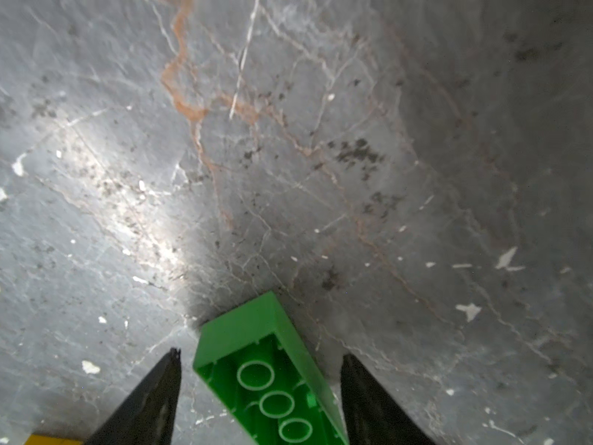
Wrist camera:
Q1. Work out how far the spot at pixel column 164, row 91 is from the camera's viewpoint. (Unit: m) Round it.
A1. approx. 0.07 metres

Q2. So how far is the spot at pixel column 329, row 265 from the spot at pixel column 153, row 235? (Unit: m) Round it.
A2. approx. 0.07 metres

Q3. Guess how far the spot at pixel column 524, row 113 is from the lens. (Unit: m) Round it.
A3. approx. 0.09 metres

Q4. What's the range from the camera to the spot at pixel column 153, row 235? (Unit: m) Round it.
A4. approx. 0.09 metres

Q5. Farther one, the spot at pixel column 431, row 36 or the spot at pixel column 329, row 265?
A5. the spot at pixel column 329, row 265

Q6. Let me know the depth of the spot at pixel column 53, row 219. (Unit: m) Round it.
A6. approx. 0.08 metres

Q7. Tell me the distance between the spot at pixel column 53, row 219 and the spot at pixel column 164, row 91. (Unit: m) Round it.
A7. approx. 0.06 metres

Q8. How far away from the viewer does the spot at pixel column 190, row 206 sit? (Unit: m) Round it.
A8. approx. 0.08 metres

